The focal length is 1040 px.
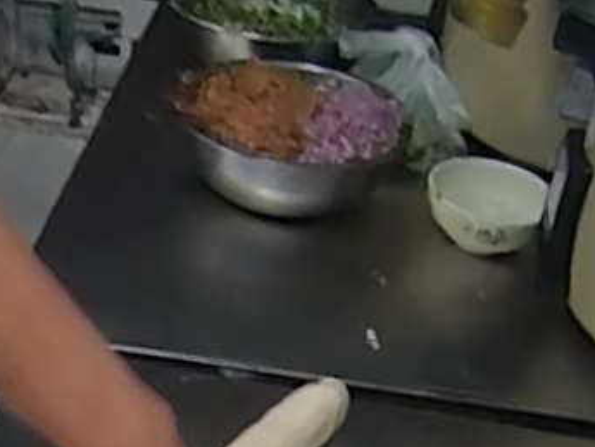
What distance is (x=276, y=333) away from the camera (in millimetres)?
1104

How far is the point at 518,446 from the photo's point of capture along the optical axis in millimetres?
851

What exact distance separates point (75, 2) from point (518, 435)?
2124 mm

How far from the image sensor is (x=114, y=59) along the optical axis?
2.658 metres

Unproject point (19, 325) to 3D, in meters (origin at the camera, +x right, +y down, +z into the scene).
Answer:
(-0.133, 0.049, 0.491)

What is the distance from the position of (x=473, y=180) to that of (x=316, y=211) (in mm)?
162

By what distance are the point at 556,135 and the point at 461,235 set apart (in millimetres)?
185

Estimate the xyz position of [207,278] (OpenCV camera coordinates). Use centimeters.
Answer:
(-9.7, 5.9, 111.5)

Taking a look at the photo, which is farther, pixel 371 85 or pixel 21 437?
pixel 371 85

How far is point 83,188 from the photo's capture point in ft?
3.728

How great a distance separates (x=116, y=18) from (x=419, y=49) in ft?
5.052

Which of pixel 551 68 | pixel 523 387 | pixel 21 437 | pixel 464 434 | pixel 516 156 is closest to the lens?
pixel 21 437

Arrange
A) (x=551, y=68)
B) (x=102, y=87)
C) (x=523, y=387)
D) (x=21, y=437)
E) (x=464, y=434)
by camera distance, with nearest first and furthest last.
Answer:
(x=21, y=437)
(x=464, y=434)
(x=523, y=387)
(x=551, y=68)
(x=102, y=87)

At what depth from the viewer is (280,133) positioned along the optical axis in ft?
3.429

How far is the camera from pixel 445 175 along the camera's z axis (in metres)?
1.061

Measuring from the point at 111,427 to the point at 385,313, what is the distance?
0.626 m

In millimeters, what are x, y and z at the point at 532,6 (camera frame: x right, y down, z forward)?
(235, -218, 1073)

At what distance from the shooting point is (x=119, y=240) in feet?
3.719

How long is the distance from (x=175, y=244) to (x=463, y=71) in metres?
0.401

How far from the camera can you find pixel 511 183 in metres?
1.067

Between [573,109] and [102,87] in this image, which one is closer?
[573,109]

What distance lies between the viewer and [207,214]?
3.580 feet

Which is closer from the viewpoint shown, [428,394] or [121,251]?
[428,394]
